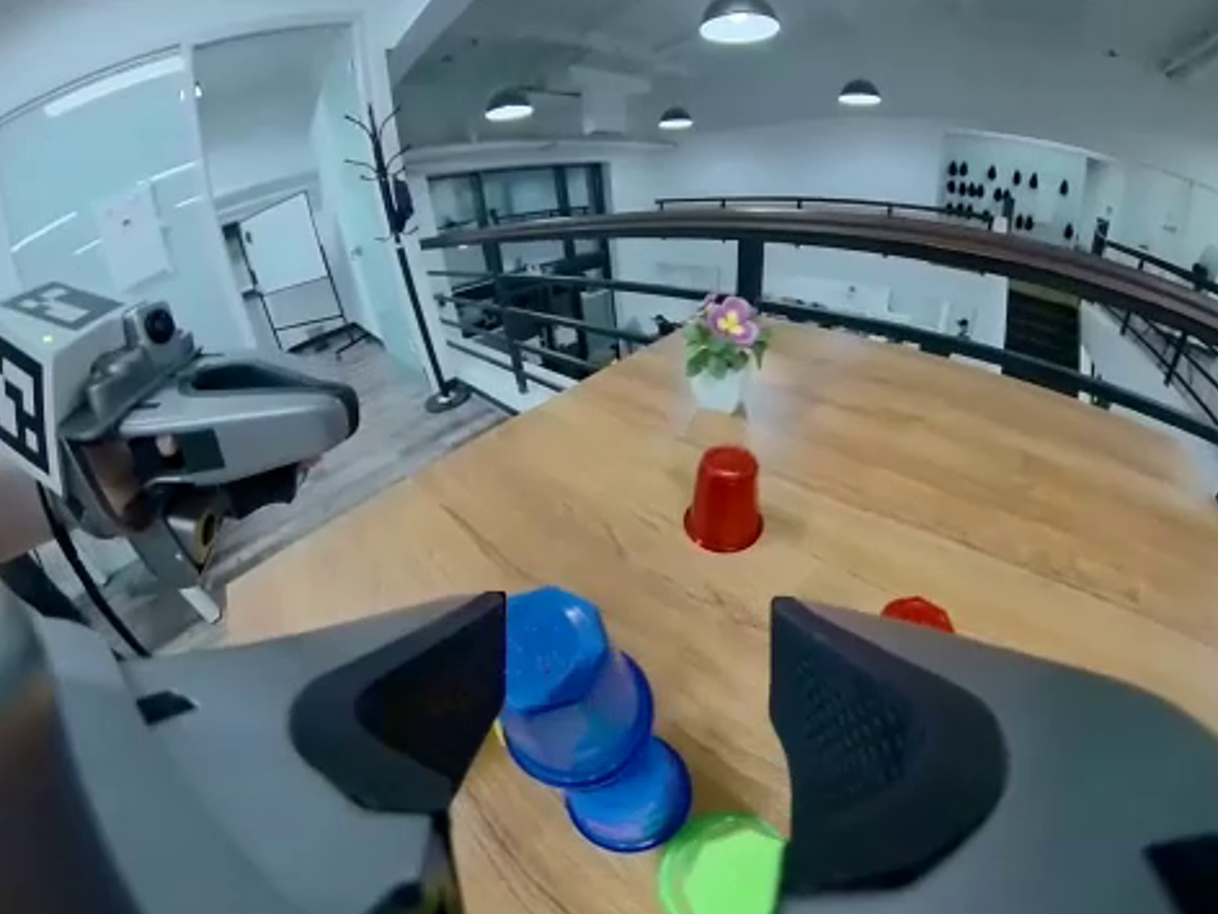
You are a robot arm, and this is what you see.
**Not the length, the width: how wide is the red cup?**
53 millimetres

**Which is the far one, the small flower pot or the red cup?**
the small flower pot

**how far away is the red cup located at [726, 497] from the small flower pot located at [716, 344]**
201 millimetres

